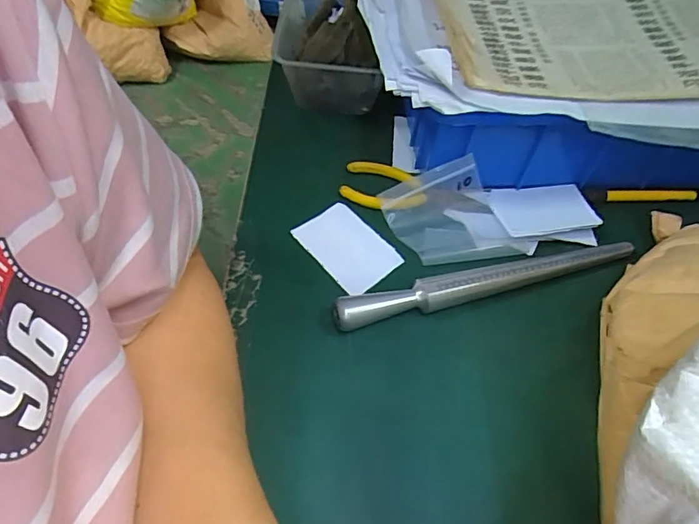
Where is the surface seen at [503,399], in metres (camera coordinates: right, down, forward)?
(0.099, 0.089, 0.310)

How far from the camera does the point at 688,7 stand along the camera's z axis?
1.311 ft

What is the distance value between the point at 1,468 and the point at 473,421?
0.24 meters

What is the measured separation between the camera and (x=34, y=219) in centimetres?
15.6

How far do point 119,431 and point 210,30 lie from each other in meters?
2.27

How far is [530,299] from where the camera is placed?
34.9 centimetres

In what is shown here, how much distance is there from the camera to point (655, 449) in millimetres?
149

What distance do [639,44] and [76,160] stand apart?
0.40 meters

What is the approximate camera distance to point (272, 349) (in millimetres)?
319

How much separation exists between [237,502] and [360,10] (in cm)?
41.6

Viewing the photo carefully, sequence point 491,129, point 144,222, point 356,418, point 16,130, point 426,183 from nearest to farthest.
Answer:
point 16,130 < point 144,222 < point 356,418 < point 491,129 < point 426,183

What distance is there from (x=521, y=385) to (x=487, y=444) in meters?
0.05

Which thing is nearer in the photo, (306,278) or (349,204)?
(306,278)

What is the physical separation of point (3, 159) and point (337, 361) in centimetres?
22.0

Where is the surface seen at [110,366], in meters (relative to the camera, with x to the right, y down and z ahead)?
(-0.095, 0.042, 0.192)

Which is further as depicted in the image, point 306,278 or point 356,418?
point 306,278

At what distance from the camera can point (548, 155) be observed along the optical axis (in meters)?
0.38

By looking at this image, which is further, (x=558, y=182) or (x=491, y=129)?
(x=558, y=182)

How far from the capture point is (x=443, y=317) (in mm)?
340

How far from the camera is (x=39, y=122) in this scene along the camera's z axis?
15.5cm

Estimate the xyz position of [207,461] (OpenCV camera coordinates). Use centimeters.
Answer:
(-6.2, 8.8, 21.1)

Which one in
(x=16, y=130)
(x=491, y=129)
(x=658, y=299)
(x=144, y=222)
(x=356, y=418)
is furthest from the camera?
(x=491, y=129)

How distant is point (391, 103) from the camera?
45.6 cm
